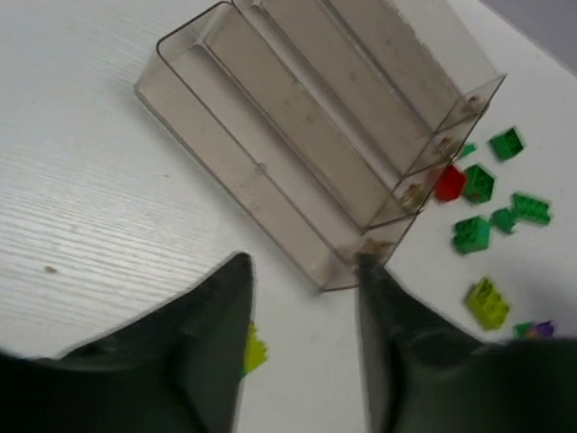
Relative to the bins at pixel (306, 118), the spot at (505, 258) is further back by 11.7 centimeters.
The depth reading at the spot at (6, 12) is 33.8 centimeters.
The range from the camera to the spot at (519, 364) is 3.2 centimeters.
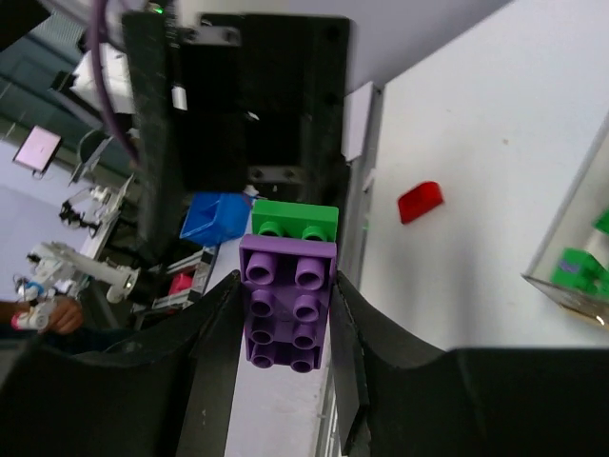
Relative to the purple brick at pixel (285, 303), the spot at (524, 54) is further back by 34.2 centimeters.
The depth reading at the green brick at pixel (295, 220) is 13.4 centimeters.
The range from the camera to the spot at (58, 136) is 292.8 centimeters.
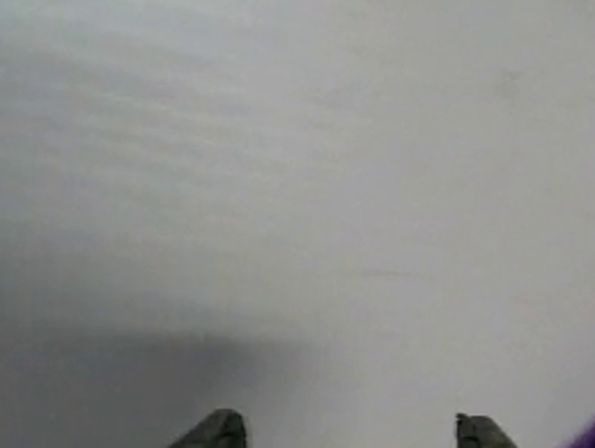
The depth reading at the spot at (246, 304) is 20.3 centimeters.
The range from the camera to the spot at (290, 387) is 21.4 centimeters.
